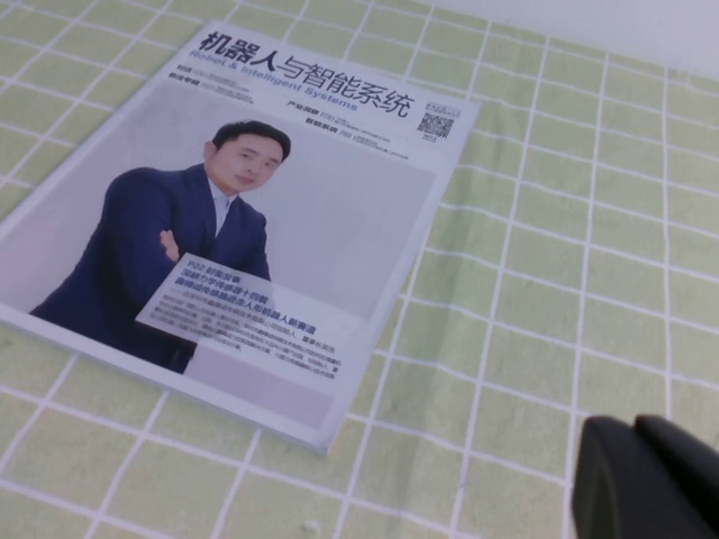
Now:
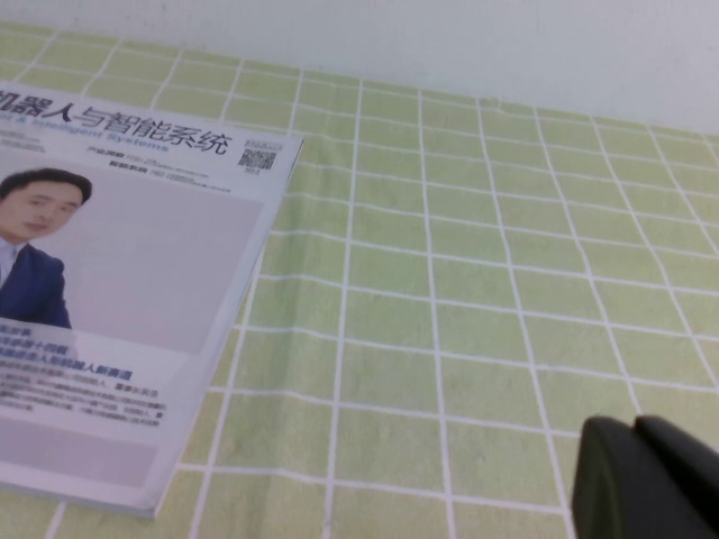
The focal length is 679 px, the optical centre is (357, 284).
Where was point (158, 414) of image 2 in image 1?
[334, 369]
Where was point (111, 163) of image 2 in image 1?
[307, 120]
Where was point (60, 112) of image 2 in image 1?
[265, 60]
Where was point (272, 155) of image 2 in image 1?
[450, 122]
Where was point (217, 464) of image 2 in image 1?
[376, 418]
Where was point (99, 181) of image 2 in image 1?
[297, 138]
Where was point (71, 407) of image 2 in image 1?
[269, 351]
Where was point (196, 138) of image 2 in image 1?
[381, 98]
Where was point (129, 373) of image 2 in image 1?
[314, 328]
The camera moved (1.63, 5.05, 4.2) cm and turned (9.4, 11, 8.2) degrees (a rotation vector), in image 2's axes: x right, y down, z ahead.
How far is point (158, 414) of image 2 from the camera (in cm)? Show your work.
In image 1: (334, 369)
Lens distortion: small
With the camera's turn undone = (334, 369) rotated by (-9.4, -11, -8.2) degrees = (220, 501)
Disparity in y = 501 - 414 = 87 px
Pixels from centre = 501 - 284 = 217 px
Depth = (focal length · move down - pixels from centre · move ahead) / disparity = (679 · 5.05 - 217 · 4.2) / 87 = (3428.95 - 911.4) / 87 = 2517.55 / 87 = 28.9 cm
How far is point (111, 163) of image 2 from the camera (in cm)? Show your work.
In image 1: (307, 120)
Lens distortion: small
With the camera's turn undone = (307, 120) rotated by (-9.4, -11, -8.2) degrees = (160, 249)
Disparity in y = 249 - 163 = 86 px
Pixels from centre = 249 - 284 = -35 px
Depth = (focal length · move down - pixels from centre · move ahead) / disparity = (679 · 5.05 - (-35) · 4.2) / 86 = (3428.95 - (-147)) / 86 = 3575.95 / 86 = 41.6 cm
